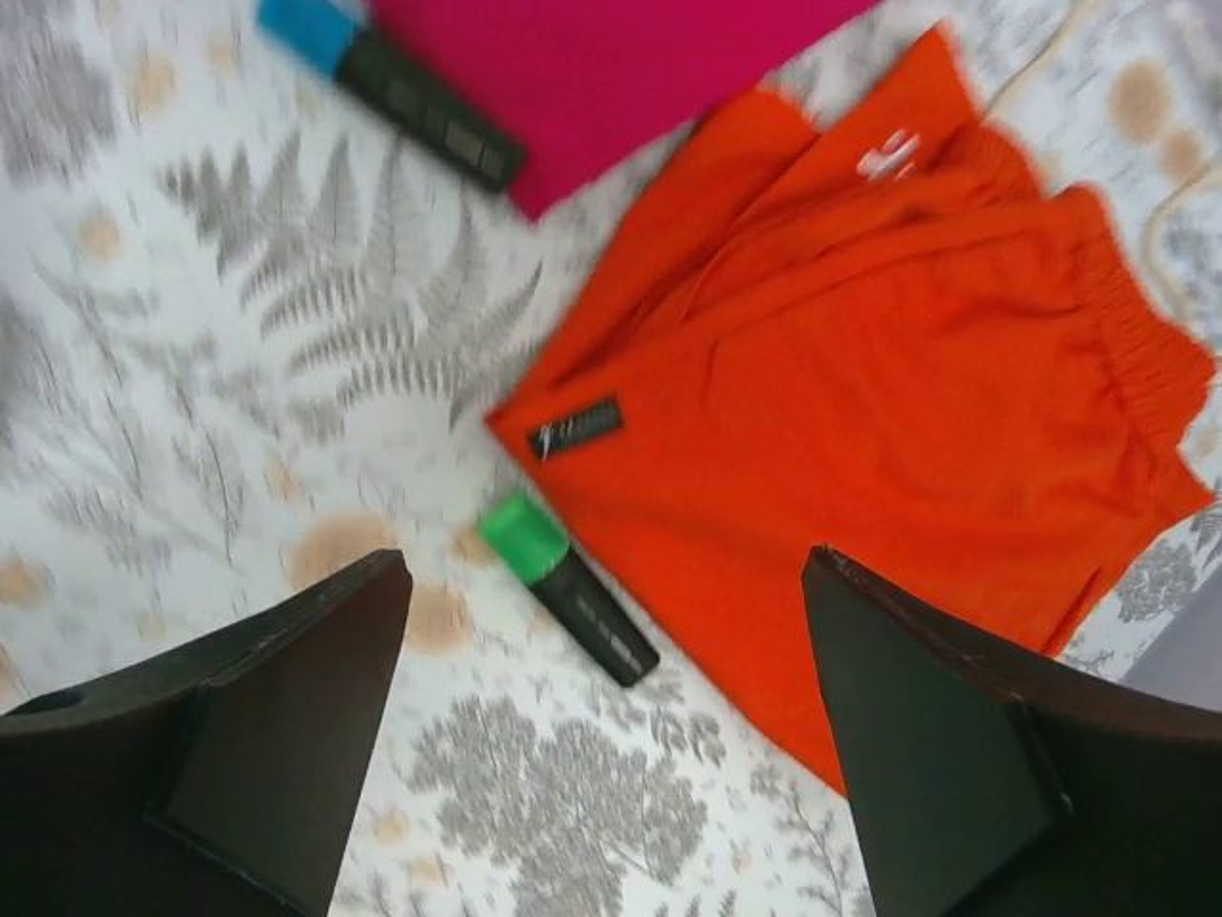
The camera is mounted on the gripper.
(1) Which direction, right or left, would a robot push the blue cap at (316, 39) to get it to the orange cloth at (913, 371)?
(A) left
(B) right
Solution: (B)
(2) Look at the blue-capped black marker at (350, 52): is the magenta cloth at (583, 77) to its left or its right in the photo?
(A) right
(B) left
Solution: (A)
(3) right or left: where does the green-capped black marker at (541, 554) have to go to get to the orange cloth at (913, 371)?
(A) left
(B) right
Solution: (B)
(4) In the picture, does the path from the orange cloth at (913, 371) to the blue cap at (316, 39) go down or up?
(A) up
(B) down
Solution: (A)
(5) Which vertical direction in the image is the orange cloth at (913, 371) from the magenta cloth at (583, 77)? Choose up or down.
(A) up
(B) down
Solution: (B)
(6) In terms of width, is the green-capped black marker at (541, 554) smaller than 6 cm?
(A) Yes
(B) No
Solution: (A)
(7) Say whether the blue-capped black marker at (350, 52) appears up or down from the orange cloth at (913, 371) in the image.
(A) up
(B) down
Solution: (A)
